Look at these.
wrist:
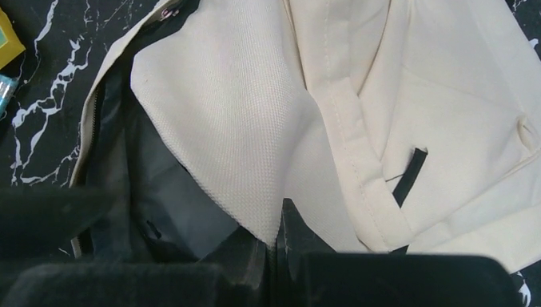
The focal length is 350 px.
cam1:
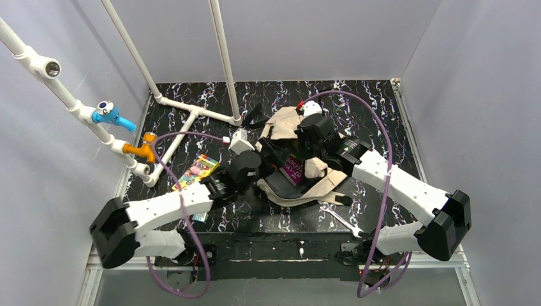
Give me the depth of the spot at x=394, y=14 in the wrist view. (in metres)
0.310 m.
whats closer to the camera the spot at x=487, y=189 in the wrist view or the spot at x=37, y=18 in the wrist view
The spot at x=487, y=189 in the wrist view.
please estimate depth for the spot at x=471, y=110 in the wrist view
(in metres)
0.311 m.
